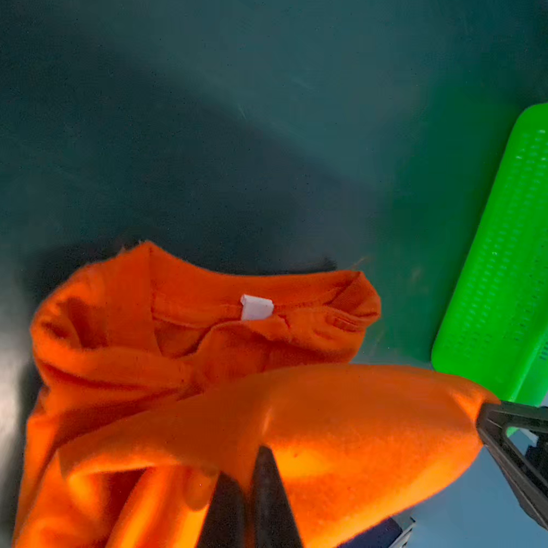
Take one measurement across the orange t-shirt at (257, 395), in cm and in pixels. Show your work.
Real size ≈ 22.5 cm
Opposite edges: (39, 395), (491, 395)
Size in pixels = 491 - 39 = 452 px
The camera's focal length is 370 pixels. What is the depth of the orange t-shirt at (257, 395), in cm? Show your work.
Depth = focal length × real size / size in pixels = 370 × 22.5 / 452 = 18.4 cm
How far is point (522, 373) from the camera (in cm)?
34.9
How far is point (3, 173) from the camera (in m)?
0.129
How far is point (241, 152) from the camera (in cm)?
19.1
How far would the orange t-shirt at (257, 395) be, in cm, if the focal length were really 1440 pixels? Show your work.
Depth = focal length × real size / size in pixels = 1440 × 22.5 / 452 = 71.7 cm
